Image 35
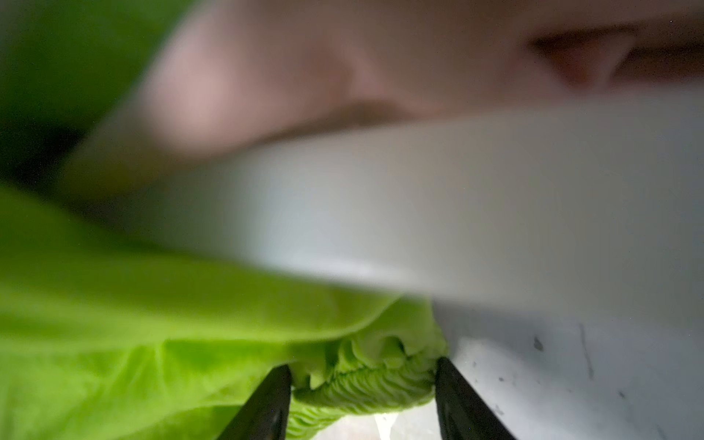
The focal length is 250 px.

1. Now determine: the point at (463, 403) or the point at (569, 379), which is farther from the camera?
point at (569, 379)
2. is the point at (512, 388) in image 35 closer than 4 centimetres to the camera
No.
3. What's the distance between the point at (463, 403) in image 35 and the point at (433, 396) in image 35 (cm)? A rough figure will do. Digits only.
3
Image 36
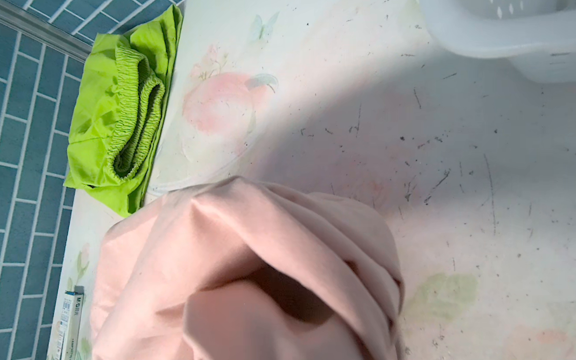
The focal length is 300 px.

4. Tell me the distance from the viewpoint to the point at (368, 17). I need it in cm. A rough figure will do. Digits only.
29
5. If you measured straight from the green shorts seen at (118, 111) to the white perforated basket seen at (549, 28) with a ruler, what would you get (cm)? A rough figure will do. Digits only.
54
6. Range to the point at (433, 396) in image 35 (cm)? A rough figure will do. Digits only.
10
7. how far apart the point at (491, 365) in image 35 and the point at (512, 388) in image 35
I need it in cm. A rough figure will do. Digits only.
1
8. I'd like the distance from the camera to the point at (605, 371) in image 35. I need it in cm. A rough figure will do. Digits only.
9
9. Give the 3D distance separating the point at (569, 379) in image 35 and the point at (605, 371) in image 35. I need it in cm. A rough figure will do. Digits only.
1
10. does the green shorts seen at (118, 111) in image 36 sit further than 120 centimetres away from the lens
No.
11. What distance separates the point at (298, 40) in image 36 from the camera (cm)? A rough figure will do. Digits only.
34
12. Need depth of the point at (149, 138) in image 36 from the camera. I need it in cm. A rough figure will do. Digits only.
47
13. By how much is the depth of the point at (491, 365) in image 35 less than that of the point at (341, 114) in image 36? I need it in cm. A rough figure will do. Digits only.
17
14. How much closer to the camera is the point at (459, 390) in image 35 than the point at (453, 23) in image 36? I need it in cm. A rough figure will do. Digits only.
5
